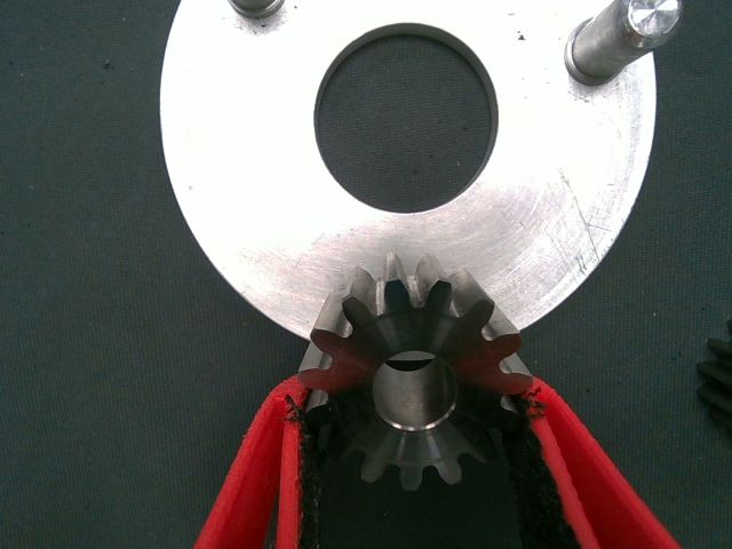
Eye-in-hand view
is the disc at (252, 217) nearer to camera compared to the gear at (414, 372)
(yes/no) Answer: no
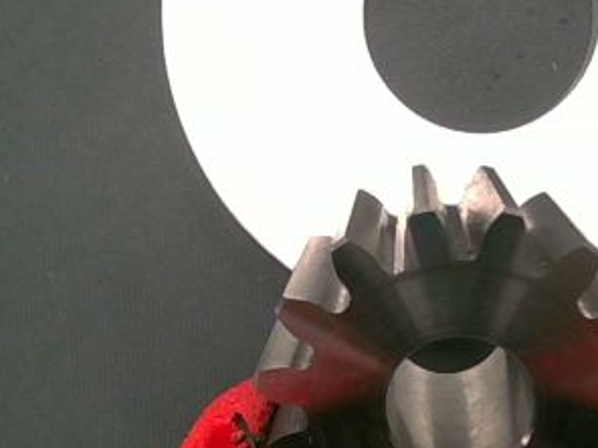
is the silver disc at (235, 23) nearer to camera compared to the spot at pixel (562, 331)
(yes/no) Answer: no
